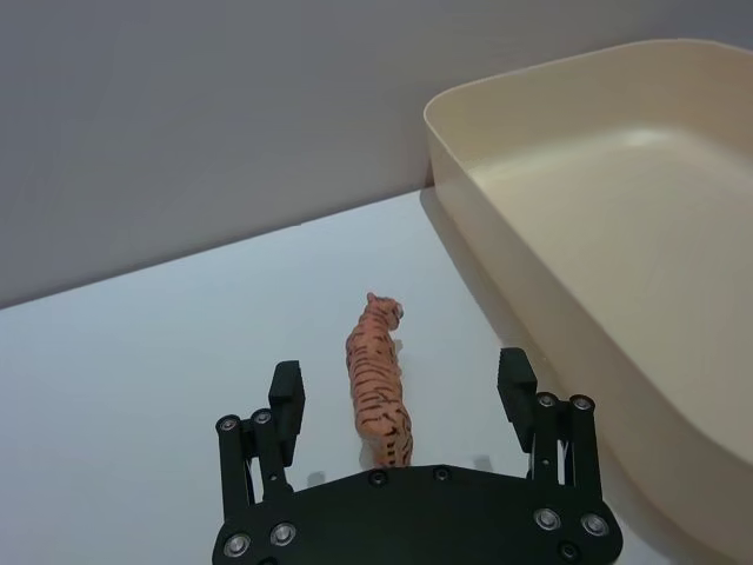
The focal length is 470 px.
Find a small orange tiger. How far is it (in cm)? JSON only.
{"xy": [378, 387], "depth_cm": 21.1}
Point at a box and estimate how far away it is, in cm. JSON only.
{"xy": [528, 77], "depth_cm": 37.2}
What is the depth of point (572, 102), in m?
0.393
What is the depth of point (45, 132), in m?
0.303
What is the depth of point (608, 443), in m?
0.215
